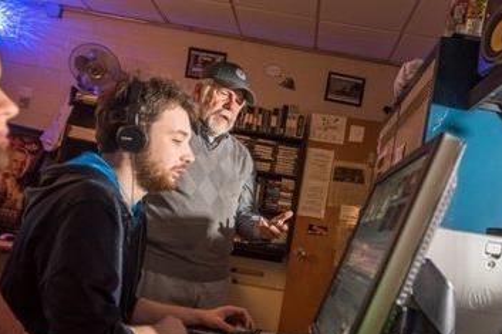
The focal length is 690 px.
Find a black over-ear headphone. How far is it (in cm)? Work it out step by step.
Position in the image: (132, 122)
Endpoints: (131, 151), (135, 80)
Size in the image = sqrt((135 - 131)**2 + (151 - 80)**2) = 71 px
Real size ~ 17.2 cm
Depth = focal length * real size / size in the image = 690 * 17.2 / 71 = 167.2 cm
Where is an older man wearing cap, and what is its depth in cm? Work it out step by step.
Position in the image: (206, 203)
Endpoints: (184, 303), (238, 67)
Size in the image = sqrt((238 - 184)**2 + (303 - 67)**2) = 242 px
Real size ~ 99.9 cm
Depth = focal length * real size / size in the image = 690 * 99.9 / 242 = 284.8 cm
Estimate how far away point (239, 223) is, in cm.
291.5
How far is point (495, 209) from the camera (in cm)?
217.4
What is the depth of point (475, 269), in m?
1.62
